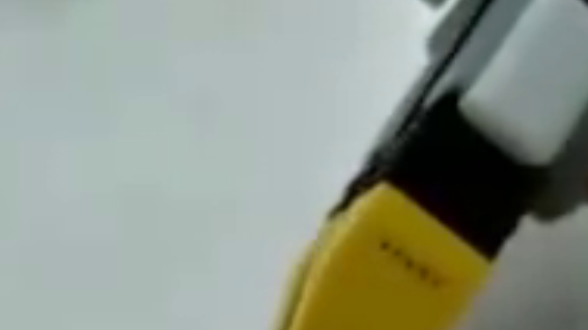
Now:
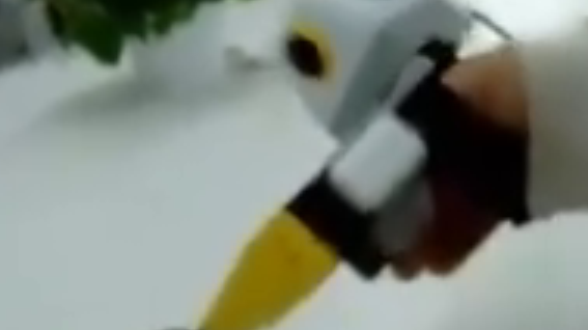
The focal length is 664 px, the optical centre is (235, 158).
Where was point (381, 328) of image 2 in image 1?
hidden
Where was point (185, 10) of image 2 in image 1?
out of view
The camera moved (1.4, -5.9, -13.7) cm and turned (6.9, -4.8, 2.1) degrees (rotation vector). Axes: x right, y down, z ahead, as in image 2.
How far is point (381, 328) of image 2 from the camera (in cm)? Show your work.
Same point in image 1: hidden, so can't triangulate
Depth ~ 37.8 cm
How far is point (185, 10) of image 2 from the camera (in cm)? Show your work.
Same point in image 1: out of view, so can't triangulate
Depth ~ 86.7 cm
